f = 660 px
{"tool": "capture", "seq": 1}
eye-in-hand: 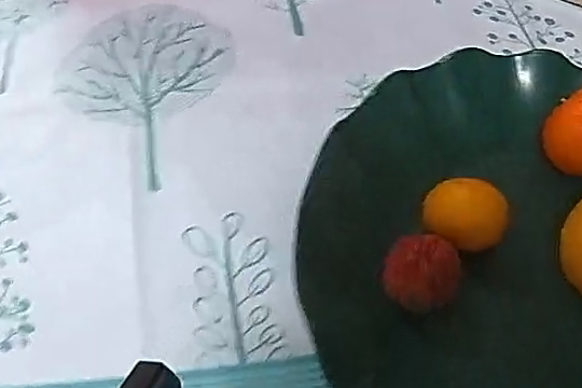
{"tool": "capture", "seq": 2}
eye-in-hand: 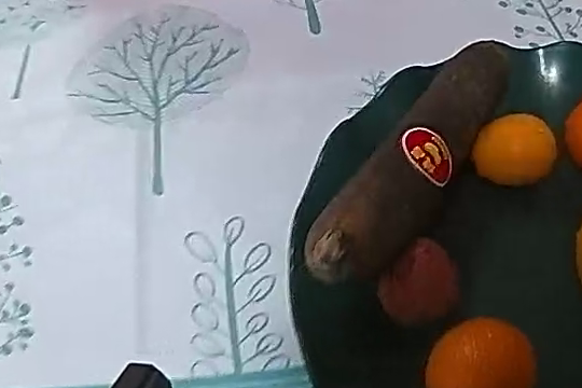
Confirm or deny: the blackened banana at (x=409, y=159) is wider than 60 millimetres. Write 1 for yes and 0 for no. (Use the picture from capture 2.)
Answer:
0
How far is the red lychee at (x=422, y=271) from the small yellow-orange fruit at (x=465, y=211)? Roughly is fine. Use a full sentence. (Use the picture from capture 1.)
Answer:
The direct distance between the red lychee at (x=422, y=271) and the small yellow-orange fruit at (x=465, y=211) works out to 33 millimetres.
